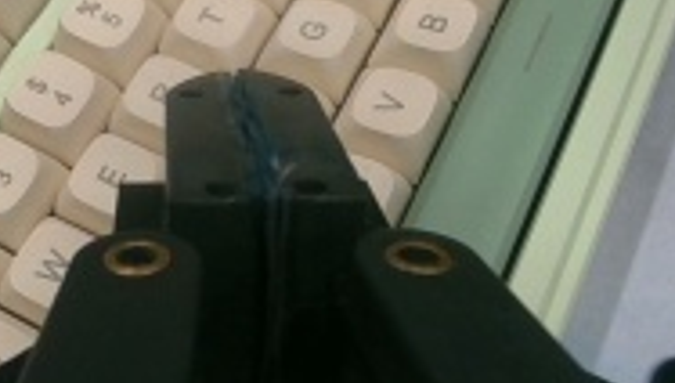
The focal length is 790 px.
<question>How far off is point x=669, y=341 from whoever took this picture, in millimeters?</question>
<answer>Somewhere near 151 mm.</answer>
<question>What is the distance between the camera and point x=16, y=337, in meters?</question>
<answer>I'd estimate 0.119 m.</answer>
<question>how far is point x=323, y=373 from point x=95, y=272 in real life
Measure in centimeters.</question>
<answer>3.1 cm or so.</answer>
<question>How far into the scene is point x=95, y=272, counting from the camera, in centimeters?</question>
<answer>7.4 cm from the camera.</answer>
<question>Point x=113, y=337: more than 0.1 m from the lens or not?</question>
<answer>nope</answer>
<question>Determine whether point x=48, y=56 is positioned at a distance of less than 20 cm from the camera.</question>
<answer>yep</answer>
